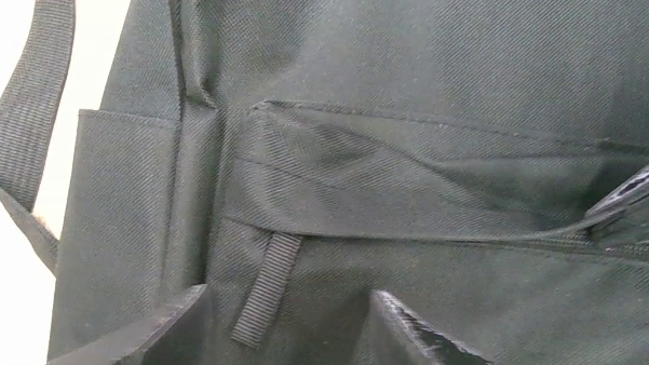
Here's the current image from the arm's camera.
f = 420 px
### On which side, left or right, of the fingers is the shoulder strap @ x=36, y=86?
left

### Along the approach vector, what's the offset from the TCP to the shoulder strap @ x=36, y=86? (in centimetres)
10.1

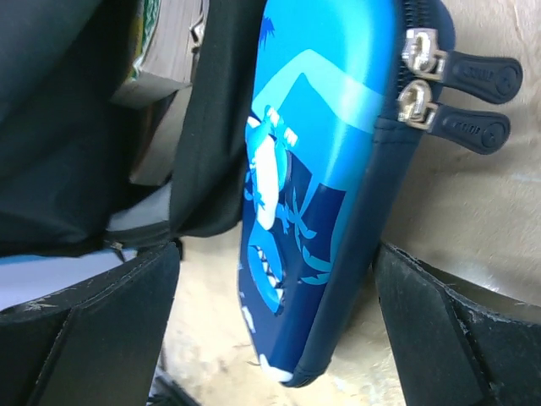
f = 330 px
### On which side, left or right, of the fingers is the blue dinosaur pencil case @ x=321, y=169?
right

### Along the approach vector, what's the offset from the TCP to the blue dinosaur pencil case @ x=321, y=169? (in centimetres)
0.6

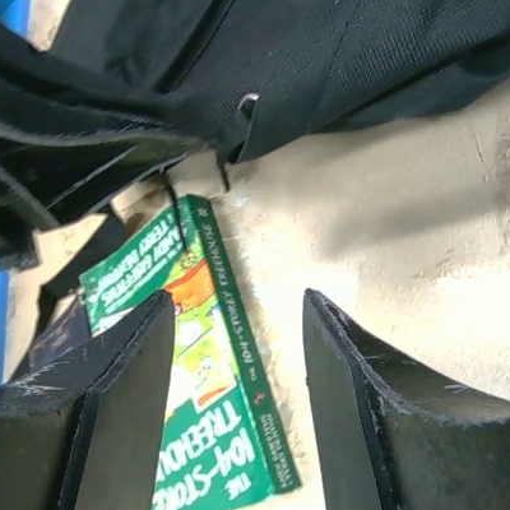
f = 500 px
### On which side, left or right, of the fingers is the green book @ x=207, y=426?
left

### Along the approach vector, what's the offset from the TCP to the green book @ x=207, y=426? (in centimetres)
2.7

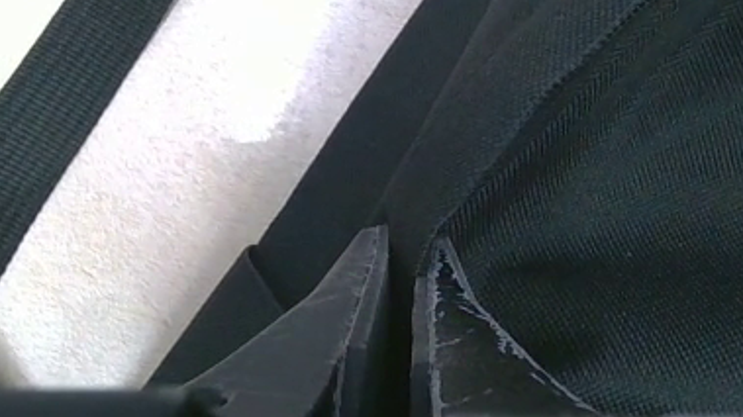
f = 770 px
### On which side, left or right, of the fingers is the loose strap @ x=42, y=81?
left

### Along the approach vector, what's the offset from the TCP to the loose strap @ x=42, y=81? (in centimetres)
6.8

